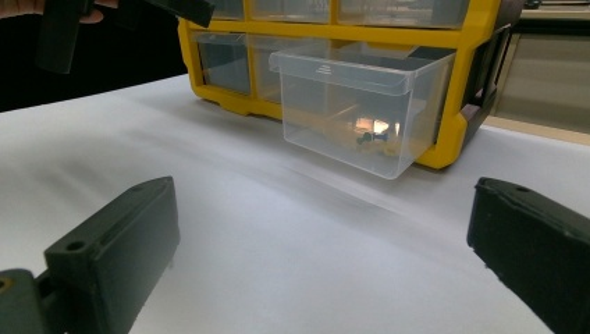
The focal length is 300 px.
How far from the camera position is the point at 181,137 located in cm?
35.9

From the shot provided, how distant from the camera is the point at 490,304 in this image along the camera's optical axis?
0.522 ft

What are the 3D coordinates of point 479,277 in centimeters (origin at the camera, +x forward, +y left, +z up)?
(17.4, -10.7, -6.5)

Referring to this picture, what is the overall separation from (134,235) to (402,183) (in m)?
0.234

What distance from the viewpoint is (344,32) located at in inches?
11.01

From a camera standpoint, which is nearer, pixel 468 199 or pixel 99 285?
pixel 99 285

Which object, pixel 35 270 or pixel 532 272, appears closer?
pixel 532 272

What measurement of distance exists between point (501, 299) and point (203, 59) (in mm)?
445

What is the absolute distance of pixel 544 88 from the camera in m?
1.062

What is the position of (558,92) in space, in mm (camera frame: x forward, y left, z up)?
(1043, -916, 257)

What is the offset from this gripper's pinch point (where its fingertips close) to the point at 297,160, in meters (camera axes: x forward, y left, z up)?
(0.190, 0.006, 0.012)

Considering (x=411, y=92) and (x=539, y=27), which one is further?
(x=539, y=27)

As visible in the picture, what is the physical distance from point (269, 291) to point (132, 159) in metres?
0.225

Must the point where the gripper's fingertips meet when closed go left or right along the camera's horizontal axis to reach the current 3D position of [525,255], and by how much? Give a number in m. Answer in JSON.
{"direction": "right", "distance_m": 0.041}

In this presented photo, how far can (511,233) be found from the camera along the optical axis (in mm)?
68

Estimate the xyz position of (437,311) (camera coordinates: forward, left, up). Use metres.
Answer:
(0.157, -0.075, -0.075)

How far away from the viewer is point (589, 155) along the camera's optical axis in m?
0.292

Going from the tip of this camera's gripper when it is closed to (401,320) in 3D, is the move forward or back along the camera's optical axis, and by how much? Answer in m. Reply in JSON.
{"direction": "forward", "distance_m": 0.041}

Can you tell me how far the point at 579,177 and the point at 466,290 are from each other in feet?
0.614

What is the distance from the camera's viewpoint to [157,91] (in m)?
0.535

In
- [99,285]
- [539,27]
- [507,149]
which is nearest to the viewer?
[99,285]

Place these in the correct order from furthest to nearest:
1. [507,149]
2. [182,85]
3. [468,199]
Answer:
[182,85]
[507,149]
[468,199]

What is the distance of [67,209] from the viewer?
0.245 meters

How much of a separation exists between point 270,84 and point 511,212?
1.121 ft

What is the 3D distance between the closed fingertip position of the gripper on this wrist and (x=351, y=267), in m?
0.094

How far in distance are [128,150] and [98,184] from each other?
0.065 meters

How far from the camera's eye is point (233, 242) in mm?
205
